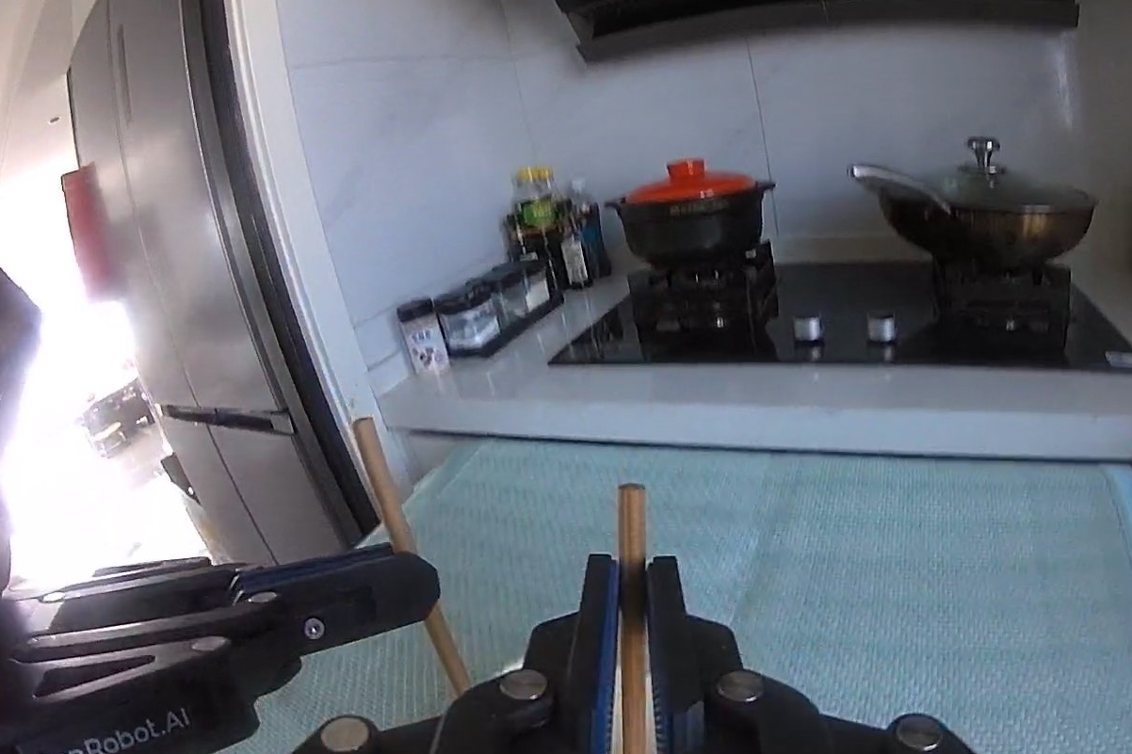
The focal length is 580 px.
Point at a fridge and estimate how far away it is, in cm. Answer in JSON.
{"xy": [258, 452], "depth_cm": 92.9}
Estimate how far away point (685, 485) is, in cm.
54.8
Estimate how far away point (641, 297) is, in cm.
81.5
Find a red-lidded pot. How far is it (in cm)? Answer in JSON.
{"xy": [703, 215], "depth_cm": 72.1}
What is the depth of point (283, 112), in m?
0.570
